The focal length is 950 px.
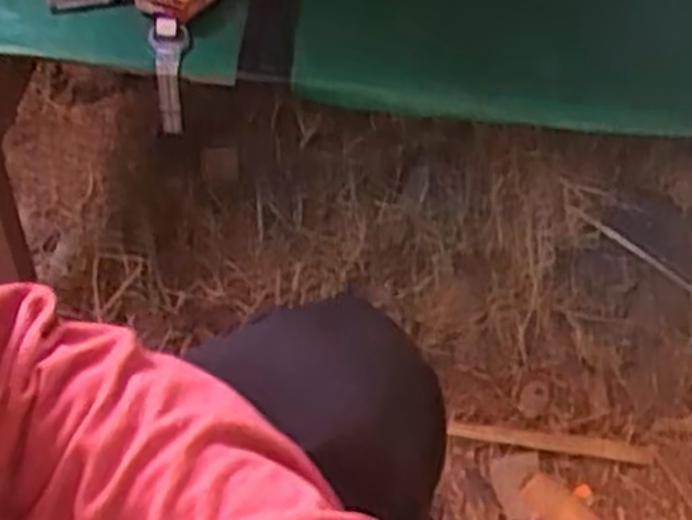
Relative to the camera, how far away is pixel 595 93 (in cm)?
78.1

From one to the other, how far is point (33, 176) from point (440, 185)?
458 mm

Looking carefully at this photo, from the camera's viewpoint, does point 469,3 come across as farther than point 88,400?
Yes

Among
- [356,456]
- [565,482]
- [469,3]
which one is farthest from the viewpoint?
[469,3]

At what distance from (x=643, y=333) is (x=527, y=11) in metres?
0.41

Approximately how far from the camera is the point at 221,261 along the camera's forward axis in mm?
981

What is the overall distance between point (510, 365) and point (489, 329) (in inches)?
1.68

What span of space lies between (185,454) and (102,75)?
0.83 metres

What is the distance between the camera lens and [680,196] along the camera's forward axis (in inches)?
45.15

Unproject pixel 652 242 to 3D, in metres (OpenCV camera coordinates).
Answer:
(0.349, -0.020, 1.082)

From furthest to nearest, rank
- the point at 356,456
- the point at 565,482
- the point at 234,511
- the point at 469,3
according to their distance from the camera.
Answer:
the point at 469,3
the point at 565,482
the point at 356,456
the point at 234,511

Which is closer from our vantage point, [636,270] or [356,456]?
[356,456]

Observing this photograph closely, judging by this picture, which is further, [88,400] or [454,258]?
[454,258]

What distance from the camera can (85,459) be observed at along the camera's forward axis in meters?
0.34

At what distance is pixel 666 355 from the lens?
101.6 centimetres

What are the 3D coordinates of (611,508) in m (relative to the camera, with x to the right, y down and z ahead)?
(0.257, 0.240, 0.919)

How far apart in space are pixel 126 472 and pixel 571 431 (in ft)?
2.23

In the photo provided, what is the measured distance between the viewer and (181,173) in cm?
104.6

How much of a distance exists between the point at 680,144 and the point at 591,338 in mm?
291

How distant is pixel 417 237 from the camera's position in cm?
103.0

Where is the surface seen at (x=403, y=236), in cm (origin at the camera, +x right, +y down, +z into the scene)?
(6.2, -2.6, 103.1)

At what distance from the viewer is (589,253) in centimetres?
105.6

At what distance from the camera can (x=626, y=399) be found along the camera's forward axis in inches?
37.88
